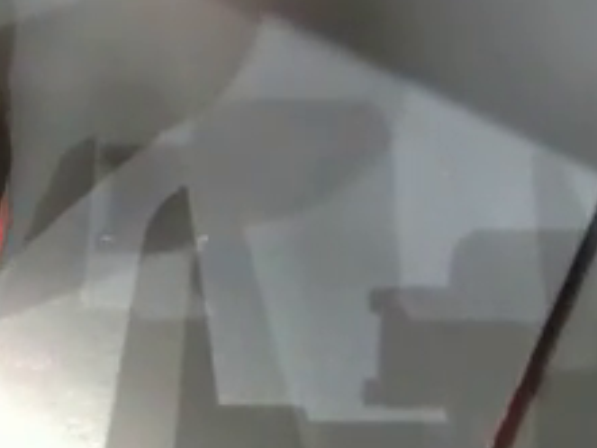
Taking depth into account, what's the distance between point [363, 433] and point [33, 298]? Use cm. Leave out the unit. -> 7.9
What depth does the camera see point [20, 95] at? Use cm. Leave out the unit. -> 21.7
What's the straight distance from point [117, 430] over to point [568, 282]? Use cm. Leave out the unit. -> 10.6
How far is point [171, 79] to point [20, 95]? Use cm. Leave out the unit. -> 3.8
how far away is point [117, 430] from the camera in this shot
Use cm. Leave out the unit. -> 19.1
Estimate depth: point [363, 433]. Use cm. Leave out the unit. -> 19.1
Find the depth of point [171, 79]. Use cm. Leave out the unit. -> 21.9
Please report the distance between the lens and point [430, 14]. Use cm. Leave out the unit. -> 22.7
